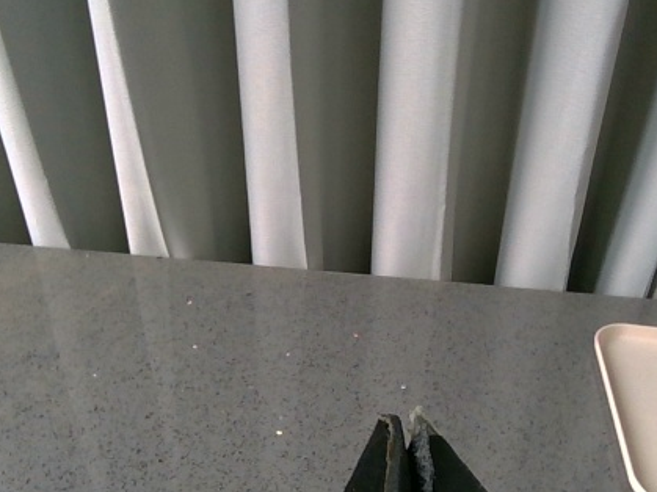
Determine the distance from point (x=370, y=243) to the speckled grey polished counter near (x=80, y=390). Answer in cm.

Approximately 34.1 centimetres.

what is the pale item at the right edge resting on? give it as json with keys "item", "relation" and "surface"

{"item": "pale tray", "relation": "on", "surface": "speckled grey counter"}

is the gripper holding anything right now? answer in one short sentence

no, it doesn't look like it's holding anything.

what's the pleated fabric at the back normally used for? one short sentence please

it's normally used to cover a window and block light or give privacy.

